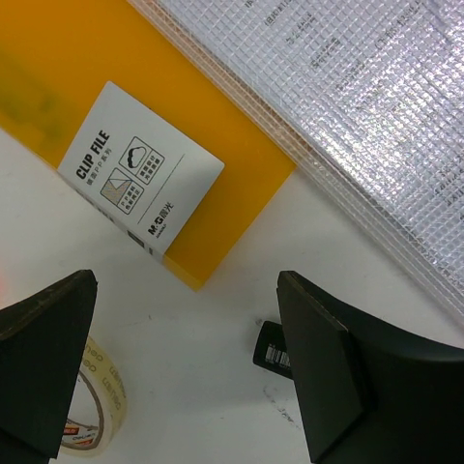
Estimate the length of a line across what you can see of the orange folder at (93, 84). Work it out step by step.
Physical size ≈ 8.8 cm
Endpoints: (37, 153), (147, 20)
Size in pixels = √((147 − 37)² + (153 − 20)²) = 173 px
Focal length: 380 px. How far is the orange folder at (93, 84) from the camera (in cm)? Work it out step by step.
Depth = focal length × physical size / size in pixels = 380 × 8.8 / 173 = 19.3 cm
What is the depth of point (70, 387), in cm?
12.3
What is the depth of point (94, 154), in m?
0.185
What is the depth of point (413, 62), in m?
0.142
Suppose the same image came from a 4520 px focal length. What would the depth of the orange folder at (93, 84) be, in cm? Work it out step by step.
Depth = focal length × physical size / size in pixels = 4520 × 8.8 / 173 = 229.9 cm
